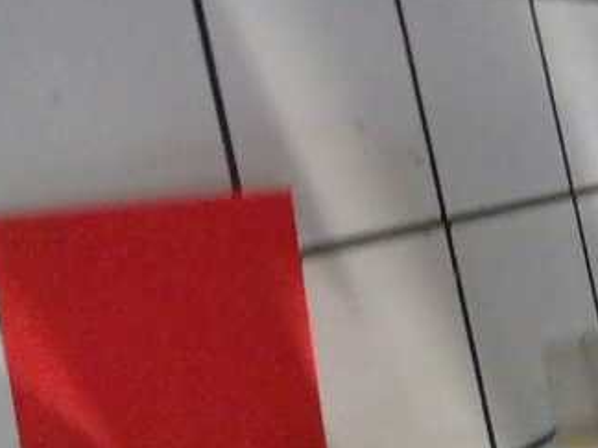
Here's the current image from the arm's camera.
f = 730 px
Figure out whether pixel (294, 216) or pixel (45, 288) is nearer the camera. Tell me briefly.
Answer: Pretty sure it's pixel (45, 288).
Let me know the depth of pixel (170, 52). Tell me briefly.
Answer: 8.8 inches from the camera.
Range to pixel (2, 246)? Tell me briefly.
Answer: Looks like 7.0 inches.
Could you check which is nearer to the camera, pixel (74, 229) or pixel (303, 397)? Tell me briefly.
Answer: Should be pixel (74, 229).
